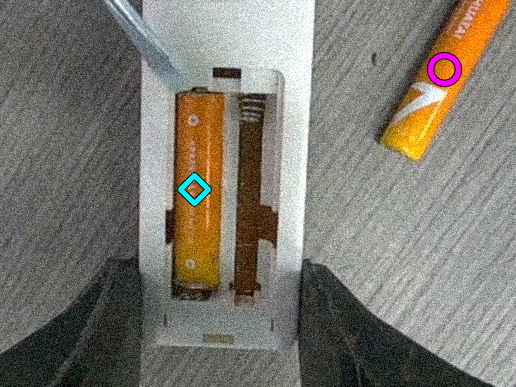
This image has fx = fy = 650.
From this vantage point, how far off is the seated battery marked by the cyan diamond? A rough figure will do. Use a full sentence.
The seated battery marked by the cyan diamond sits 0.14 metres from the camera.
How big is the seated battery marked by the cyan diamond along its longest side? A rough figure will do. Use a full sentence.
Measured along its longest side, the seated battery marked by the cyan diamond is about 0.05 metres.
